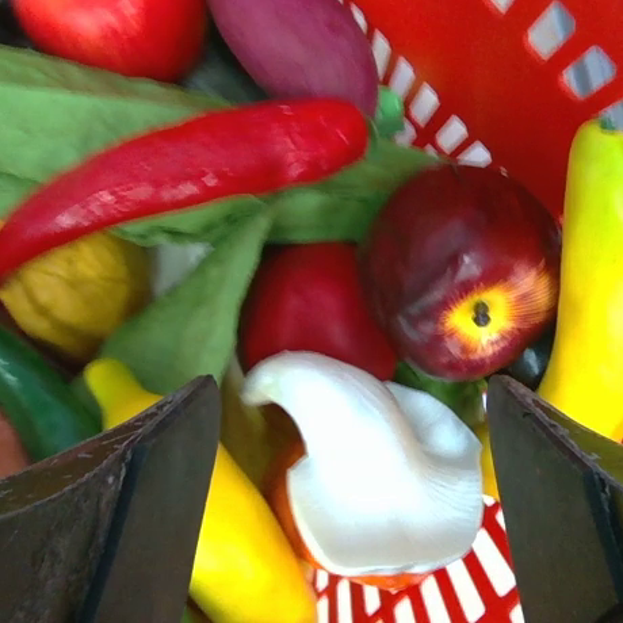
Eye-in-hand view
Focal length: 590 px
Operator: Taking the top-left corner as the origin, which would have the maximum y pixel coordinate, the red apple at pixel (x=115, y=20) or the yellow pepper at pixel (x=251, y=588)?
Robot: the yellow pepper
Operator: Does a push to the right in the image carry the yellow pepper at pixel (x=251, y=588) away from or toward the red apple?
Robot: away from
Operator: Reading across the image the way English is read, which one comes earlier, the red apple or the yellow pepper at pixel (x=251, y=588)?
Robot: the red apple
